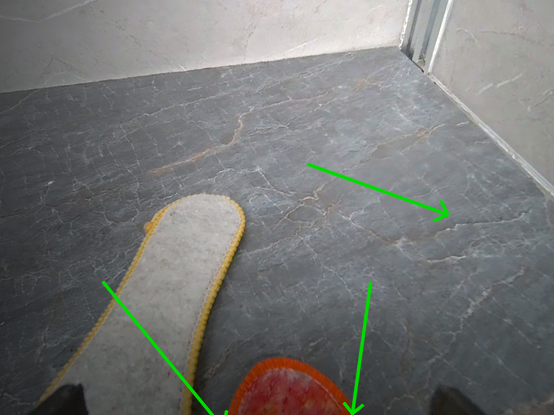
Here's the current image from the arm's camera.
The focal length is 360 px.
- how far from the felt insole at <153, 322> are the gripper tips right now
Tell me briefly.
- The fingertips are 113 mm from the felt insole at <153, 322>.
